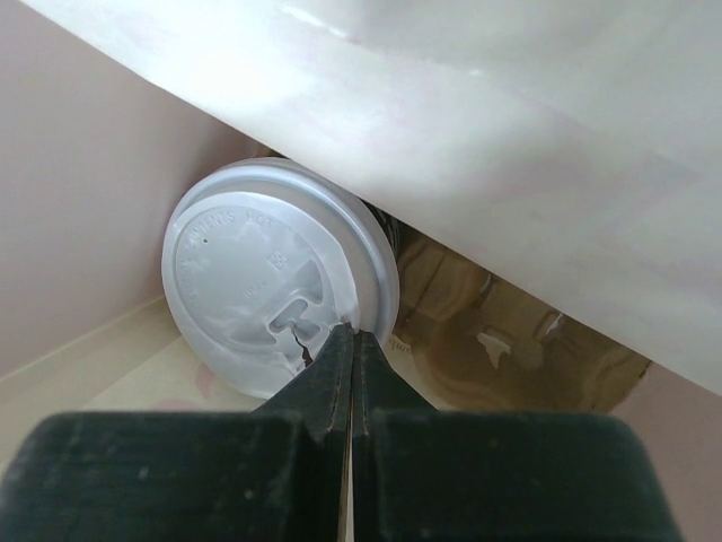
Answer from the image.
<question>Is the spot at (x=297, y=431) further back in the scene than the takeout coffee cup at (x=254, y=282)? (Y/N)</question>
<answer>N.</answer>
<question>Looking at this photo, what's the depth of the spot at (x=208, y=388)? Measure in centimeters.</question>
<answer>About 18.4 centimeters.</answer>
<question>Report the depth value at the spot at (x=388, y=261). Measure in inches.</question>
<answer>About 6.0 inches.</answer>
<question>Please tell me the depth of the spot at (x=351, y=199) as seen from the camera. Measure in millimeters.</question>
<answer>About 147 millimeters.</answer>
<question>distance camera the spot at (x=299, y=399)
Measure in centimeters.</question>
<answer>About 7.8 centimeters.</answer>
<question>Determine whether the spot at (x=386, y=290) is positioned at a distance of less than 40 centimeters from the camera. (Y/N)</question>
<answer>Y.</answer>
